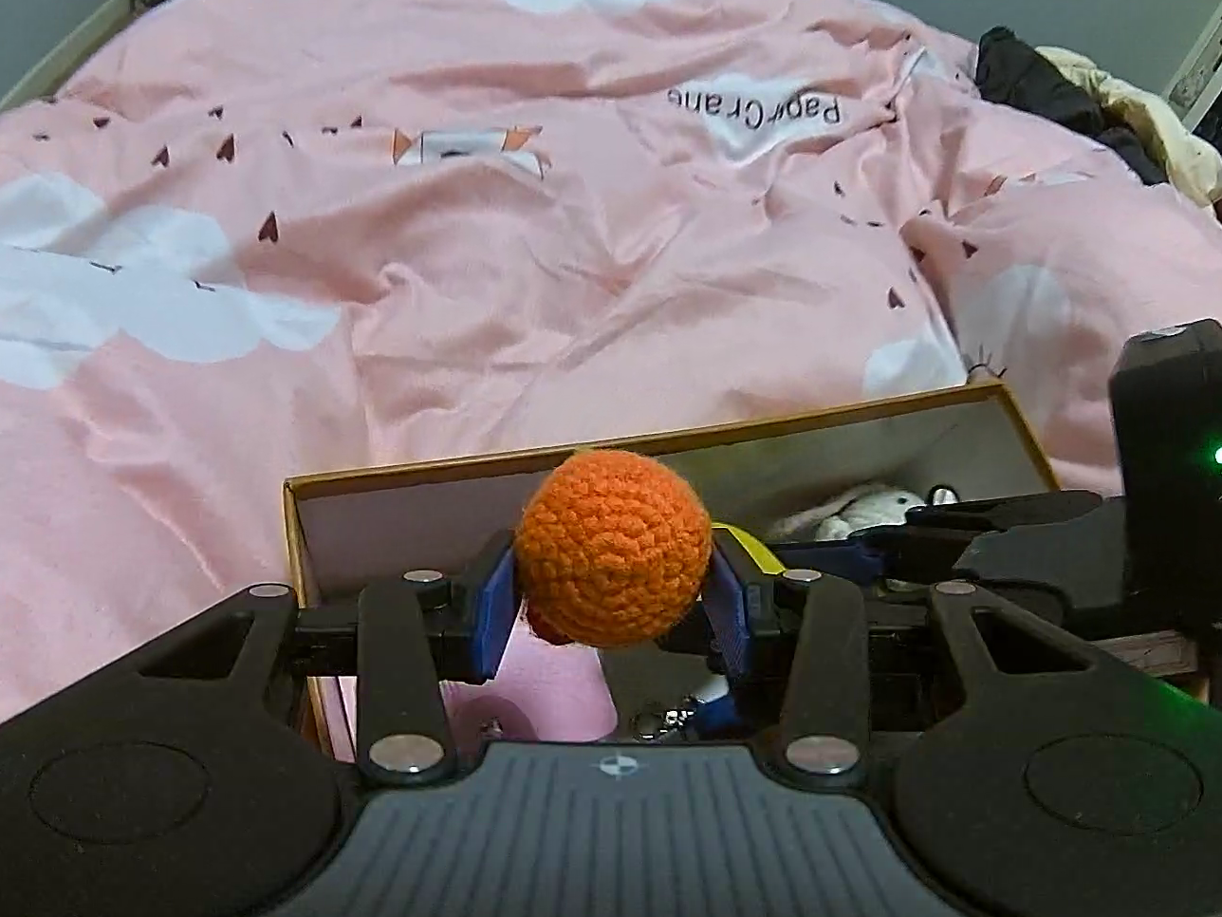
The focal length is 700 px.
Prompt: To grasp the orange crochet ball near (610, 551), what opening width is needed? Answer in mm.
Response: 36

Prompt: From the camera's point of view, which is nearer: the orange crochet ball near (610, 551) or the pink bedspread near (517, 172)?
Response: orange crochet ball

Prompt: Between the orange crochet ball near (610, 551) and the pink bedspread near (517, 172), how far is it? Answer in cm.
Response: 28.2

